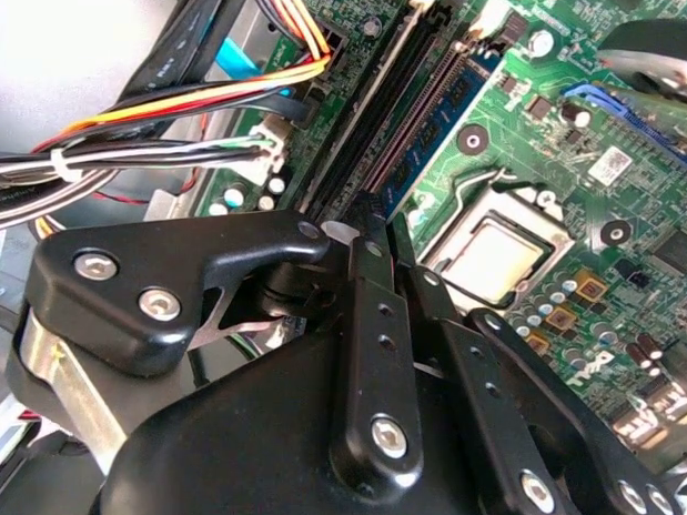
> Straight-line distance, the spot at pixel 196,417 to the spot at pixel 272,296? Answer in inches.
2.1
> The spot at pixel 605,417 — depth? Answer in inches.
9.3
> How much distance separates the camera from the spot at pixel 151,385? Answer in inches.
2.9
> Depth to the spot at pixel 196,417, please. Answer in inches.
2.5
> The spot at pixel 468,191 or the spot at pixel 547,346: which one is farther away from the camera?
spot at pixel 547,346
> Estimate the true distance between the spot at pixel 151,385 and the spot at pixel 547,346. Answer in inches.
7.6
